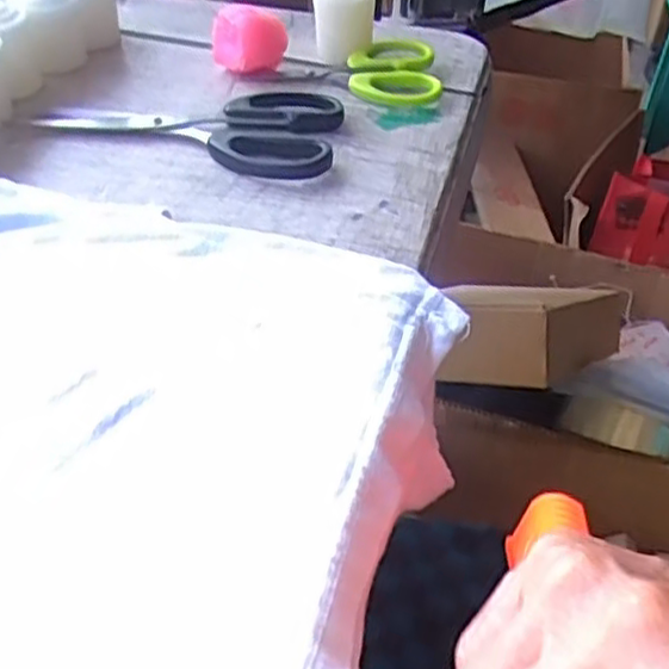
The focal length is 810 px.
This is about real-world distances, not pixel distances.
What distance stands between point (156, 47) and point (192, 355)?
0.318 metres

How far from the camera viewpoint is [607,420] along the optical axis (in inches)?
31.65

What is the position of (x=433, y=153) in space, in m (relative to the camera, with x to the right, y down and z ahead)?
(0.052, -0.096, 0.428)

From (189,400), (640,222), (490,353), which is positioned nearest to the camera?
(189,400)

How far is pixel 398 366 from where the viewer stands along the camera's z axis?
0.989ft

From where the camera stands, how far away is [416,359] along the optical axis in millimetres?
313

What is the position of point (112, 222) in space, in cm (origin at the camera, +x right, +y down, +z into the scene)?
(-9.7, -4.9, 35.8)

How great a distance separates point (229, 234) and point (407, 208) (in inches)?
3.61

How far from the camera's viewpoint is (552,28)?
1.433 m

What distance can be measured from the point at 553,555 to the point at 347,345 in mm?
124

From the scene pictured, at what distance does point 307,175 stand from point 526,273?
0.687m

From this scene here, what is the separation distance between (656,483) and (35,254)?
0.652 meters

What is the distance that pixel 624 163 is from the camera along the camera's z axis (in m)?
1.299

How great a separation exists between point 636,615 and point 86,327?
0.217 metres

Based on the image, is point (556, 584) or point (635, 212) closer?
point (556, 584)

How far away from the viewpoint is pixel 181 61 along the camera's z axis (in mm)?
515

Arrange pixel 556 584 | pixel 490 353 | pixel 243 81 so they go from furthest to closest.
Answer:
pixel 490 353 > pixel 243 81 > pixel 556 584

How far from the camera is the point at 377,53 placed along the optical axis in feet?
1.682

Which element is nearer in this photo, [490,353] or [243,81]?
[243,81]

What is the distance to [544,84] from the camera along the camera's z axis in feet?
4.612

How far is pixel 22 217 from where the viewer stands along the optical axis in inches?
14.01

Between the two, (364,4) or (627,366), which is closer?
(364,4)

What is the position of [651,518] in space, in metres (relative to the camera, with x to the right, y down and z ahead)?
(0.326, 0.189, 0.831)
